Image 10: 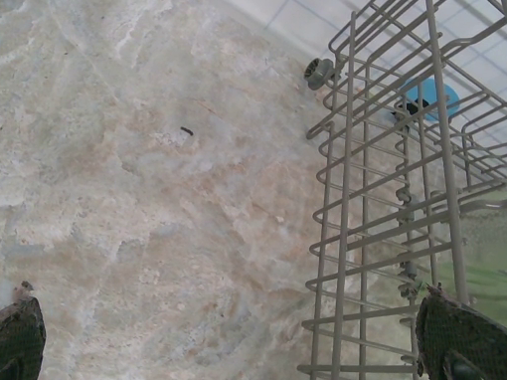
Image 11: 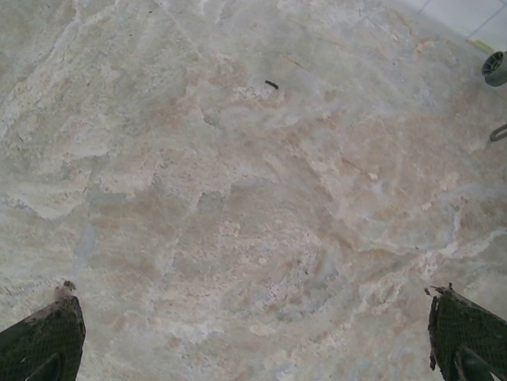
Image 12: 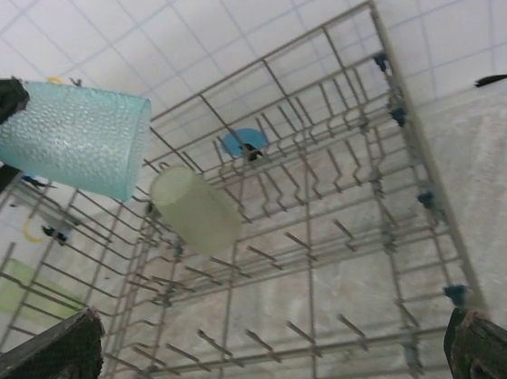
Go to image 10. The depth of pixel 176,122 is 33 centimeters.
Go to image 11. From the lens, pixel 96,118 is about 25 centimeters away.
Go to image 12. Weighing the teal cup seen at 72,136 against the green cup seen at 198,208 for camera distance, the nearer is the teal cup.
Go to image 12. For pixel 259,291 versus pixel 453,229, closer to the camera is pixel 453,229.
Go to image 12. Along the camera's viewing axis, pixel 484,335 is 7 centimeters out.
